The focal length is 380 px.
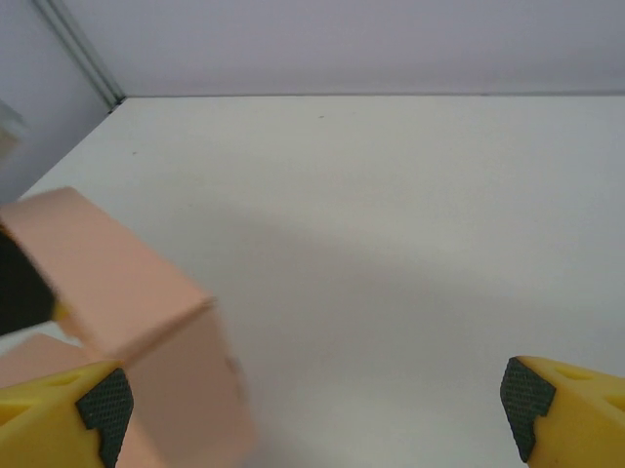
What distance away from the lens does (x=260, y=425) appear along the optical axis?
28.2 centimetres

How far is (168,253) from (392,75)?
363 mm

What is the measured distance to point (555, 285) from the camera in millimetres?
295

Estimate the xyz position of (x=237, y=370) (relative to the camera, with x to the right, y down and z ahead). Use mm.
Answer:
(-64, 113, 315)

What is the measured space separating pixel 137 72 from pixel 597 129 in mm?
702

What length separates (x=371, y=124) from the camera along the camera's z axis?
488mm

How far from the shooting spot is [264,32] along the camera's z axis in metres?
0.527

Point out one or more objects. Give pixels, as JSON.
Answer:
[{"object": "box", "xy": [127, 292]}]

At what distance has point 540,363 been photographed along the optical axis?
0.278 feet

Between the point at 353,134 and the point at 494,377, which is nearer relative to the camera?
the point at 494,377

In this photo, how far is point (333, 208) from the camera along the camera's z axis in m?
0.409

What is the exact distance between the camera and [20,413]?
0.071 meters

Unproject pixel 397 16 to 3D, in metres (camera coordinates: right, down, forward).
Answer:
(0.099, -0.257, 0.447)

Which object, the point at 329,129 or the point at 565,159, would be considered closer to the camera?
the point at 565,159

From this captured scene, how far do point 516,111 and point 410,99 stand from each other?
5.09 inches

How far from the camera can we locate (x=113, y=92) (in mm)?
734

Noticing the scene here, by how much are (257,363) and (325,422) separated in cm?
7.6
